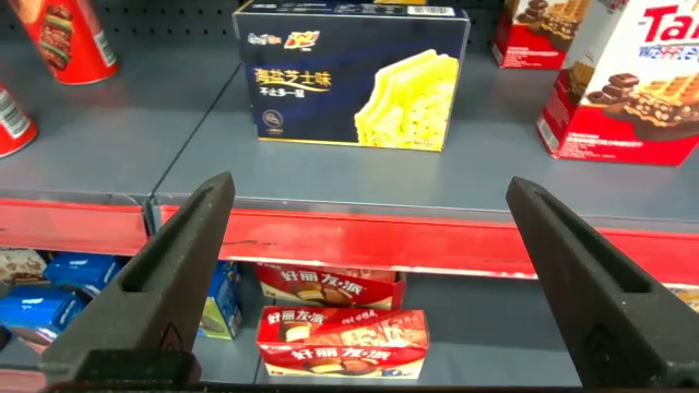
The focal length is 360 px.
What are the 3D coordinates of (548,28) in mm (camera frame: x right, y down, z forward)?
(227, -189, 402)

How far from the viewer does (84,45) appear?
0.38 metres

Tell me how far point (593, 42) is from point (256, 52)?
9.59 inches

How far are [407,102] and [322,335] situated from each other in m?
0.36

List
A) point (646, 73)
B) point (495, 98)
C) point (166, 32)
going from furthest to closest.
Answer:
point (166, 32) > point (495, 98) > point (646, 73)

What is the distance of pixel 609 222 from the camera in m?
0.26

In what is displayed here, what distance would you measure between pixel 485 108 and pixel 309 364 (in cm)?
42.7

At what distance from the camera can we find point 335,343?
50.1 cm

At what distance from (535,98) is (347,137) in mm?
221

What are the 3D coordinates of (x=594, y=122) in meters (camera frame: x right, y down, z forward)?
(0.191, -0.057, 0.275)

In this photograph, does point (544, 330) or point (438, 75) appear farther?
point (544, 330)

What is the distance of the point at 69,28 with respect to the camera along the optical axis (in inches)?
14.50

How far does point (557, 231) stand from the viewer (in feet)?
0.31

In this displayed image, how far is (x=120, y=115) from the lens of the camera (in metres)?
0.35

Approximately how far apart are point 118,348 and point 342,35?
237 millimetres

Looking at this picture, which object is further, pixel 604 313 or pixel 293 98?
pixel 293 98

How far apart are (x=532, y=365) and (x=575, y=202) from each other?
0.44 m

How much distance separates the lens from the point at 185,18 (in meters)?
0.46

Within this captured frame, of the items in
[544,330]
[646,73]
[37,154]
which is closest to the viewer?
[646,73]

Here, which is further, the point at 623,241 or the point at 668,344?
the point at 623,241

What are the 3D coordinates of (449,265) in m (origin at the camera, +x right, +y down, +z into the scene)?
(0.075, 0.051, 0.264)

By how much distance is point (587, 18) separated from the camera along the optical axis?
26.6 centimetres

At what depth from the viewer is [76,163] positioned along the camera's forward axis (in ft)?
0.97
